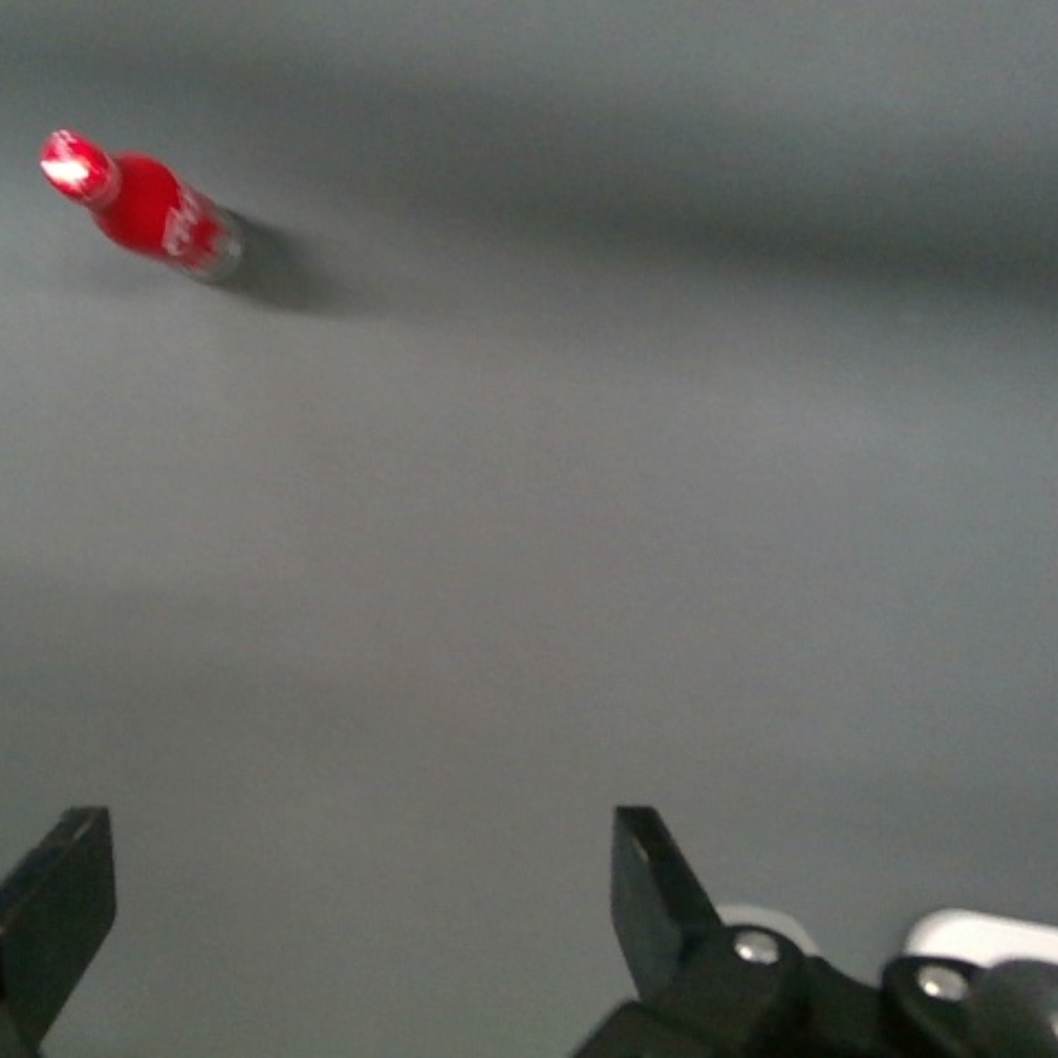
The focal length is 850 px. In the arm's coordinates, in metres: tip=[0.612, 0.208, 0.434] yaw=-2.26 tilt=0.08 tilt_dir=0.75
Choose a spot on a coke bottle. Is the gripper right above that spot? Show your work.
Coke bottle: pixel (146, 203)
Spot straight below the gripper: (446, 533)
Gap right in the image ≈ -0.153 m
Gap up in the image ≈ 0.197 m
Image right, in the arm's axes = (cos(yaw), sin(yaw)) = (cos(-2.26), sin(-2.26)) = (-0.636, -0.772)
Image up, in the arm's axes = (-sin(yaw), cos(yaw)) = (0.772, -0.636)
Move = gap right × image right + gap up × image up = -0.153 × (-0.636, -0.772) + 0.197 × (0.772, -0.636) = (0.249, -0.007) m
New position = tip + move = (0.612, 0.208) + (0.249, -0.007) = (0.861, 0.201) m
Distance to move = √(0.249² + (-0.007)²) = 0.249 m
Lined up (within 0.02 m)? 0.249 ≥ 0.02, so no
